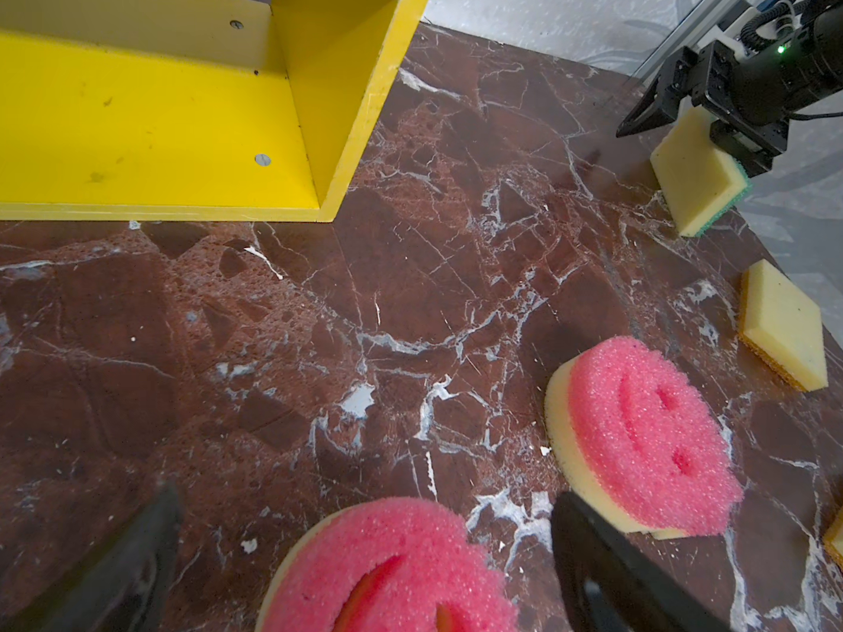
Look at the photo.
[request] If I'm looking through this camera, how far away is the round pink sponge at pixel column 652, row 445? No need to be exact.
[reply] Maybe 22cm.
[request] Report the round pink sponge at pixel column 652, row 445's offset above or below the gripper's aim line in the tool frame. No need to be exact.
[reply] It's 8cm down.
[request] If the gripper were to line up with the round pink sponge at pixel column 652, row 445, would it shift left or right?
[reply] Right, judging by the image.
